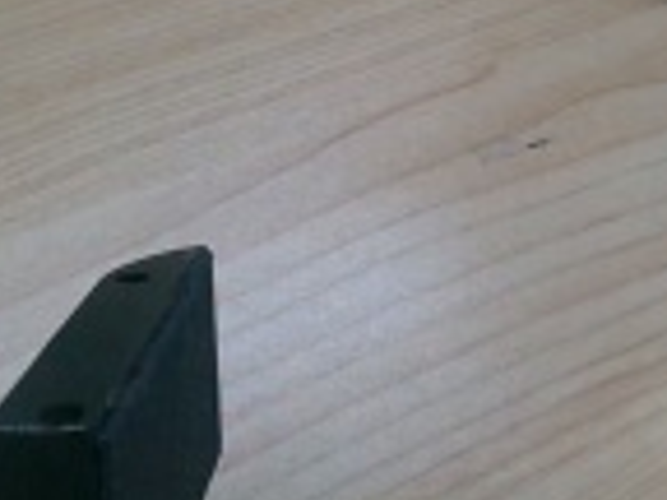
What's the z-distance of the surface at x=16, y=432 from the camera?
2.8 in.
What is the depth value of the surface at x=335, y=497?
6.6 in.
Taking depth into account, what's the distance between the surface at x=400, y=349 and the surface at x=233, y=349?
1.2 in.
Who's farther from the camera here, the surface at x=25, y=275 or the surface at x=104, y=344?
The surface at x=25, y=275.
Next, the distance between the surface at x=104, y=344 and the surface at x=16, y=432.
0.5 in.
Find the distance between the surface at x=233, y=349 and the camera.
7.0 in.
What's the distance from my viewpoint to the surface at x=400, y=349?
7.2 in.
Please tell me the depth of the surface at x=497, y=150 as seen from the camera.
8.3 in.
